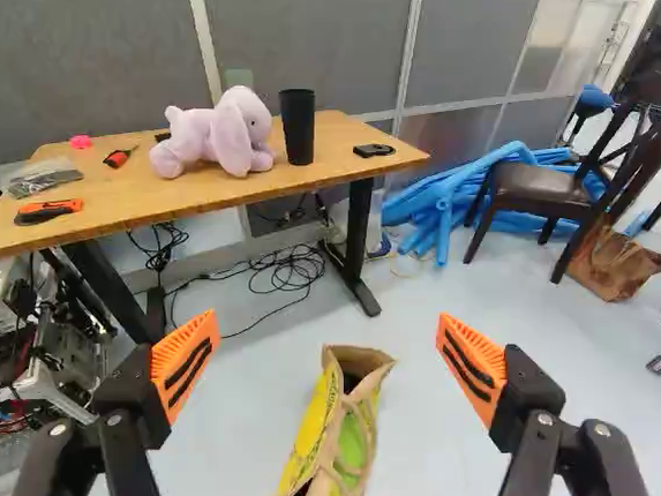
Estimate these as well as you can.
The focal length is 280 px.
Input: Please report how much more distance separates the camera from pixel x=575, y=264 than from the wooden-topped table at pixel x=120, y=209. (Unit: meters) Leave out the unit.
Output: 0.860
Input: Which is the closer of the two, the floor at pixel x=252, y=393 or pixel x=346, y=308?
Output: floor at pixel x=252, y=393
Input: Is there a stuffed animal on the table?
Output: Yes, a stuffed animal is sitting on the table.
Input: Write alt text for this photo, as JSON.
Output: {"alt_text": "Two orange-tipped grippers in front of a paper bag on the floor, with a wooden-topped table behind"}
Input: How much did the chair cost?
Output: I can't tell what the chair cost from a photo.
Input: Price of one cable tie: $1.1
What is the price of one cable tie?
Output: One cable tie costs $1.1.
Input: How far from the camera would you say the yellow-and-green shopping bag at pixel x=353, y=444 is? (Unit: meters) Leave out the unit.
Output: 0.668
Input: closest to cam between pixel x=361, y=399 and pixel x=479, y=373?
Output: pixel x=479, y=373
